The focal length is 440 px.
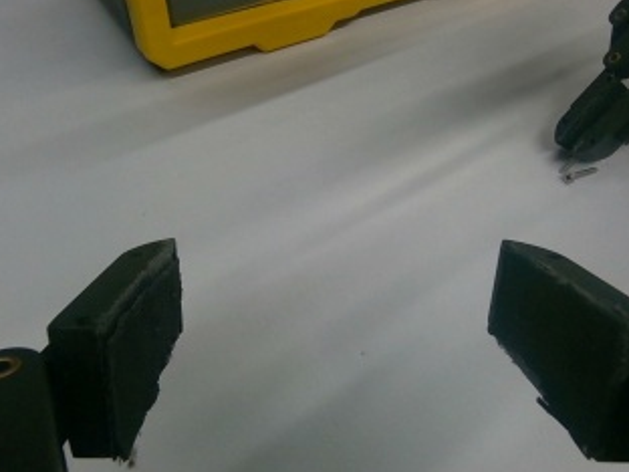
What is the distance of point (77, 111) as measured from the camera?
253 millimetres

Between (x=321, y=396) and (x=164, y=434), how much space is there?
2.37 inches

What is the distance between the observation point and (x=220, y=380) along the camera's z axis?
17.1cm

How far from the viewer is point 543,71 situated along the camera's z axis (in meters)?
0.314

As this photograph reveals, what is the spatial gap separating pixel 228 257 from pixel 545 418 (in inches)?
5.80

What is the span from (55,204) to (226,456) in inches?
5.85

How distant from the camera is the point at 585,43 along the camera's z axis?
341mm

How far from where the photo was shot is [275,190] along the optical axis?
0.230 m

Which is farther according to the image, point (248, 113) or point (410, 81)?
point (410, 81)

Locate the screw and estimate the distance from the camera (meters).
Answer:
(579,174), 0.255 meters

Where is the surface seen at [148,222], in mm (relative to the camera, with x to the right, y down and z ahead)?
(-82, -6, 212)

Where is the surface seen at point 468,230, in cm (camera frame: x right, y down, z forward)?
(7.8, -0.3, 22.4)

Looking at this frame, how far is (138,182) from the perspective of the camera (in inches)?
8.89

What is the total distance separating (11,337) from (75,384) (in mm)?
141

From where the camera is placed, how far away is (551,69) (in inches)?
12.42

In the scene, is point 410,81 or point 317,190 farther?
point 410,81

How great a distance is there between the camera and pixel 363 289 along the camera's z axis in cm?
20.0

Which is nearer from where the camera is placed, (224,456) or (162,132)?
(224,456)
